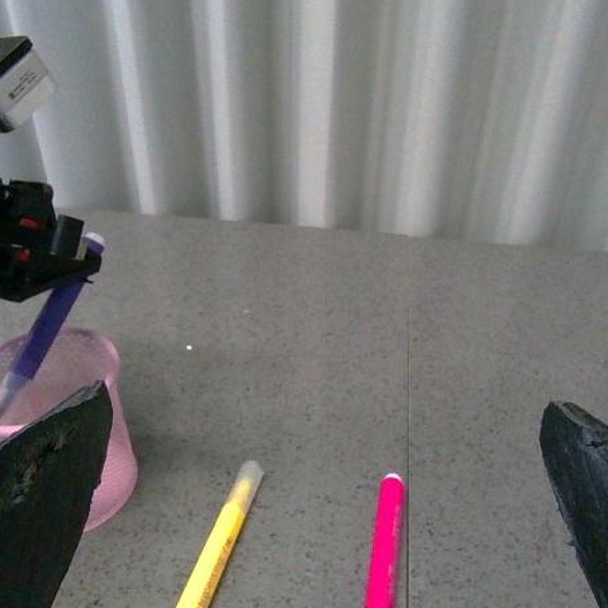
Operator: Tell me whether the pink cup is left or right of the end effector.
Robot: left
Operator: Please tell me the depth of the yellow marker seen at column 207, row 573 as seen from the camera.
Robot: 29.1 cm
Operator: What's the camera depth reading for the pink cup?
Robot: 33.0 cm
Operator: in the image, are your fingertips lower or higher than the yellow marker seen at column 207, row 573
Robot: higher
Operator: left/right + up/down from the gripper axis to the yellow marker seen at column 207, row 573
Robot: 5.0 cm left; 21.0 cm down
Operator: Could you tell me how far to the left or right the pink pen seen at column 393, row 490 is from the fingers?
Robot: 6.1 cm right
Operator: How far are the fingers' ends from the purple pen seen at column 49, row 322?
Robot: 24.8 cm
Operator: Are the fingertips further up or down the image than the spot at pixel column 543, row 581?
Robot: up
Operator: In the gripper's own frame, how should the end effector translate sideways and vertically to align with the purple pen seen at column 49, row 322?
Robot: 14.2 cm left; 9.8 cm down
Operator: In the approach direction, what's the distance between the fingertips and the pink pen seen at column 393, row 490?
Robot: 15.4 cm
